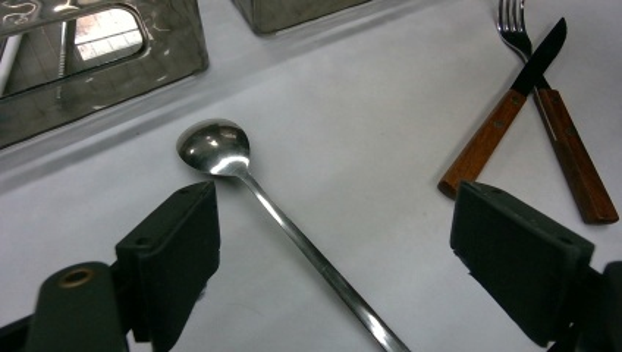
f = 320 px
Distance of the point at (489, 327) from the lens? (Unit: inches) About 6.3 in from the camera.
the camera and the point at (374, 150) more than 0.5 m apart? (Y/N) N
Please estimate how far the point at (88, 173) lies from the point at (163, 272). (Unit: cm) approx 14.1 cm
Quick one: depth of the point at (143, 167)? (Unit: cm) About 17.6 cm from the camera.
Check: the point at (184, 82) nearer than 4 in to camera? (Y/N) N
